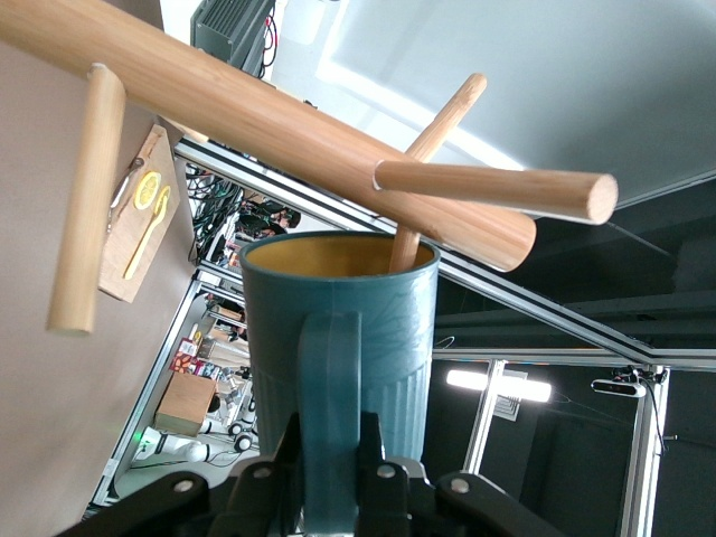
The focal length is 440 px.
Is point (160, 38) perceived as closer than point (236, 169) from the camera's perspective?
Yes

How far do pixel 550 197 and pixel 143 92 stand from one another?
12.3cm

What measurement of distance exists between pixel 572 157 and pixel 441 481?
151.25 inches

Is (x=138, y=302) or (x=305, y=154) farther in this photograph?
(x=138, y=302)

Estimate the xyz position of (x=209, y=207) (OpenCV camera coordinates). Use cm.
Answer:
(-49.5, -21.4, 141.2)

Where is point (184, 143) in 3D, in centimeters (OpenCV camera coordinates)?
(-30.2, -22.0, 73.4)

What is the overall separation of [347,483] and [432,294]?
2.67 inches

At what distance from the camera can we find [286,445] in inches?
5.28

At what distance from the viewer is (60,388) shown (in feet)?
2.288

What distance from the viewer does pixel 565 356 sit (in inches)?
51.80

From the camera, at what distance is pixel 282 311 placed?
14.1 cm

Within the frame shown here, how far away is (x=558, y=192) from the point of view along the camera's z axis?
0.298 feet

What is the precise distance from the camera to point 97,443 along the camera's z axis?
1273 mm

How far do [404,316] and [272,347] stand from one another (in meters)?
0.046

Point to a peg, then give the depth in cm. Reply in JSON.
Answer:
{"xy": [431, 151], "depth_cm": 17.5}

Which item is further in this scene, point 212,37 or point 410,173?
point 212,37

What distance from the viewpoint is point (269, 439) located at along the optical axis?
168 millimetres

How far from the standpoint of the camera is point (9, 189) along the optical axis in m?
0.349
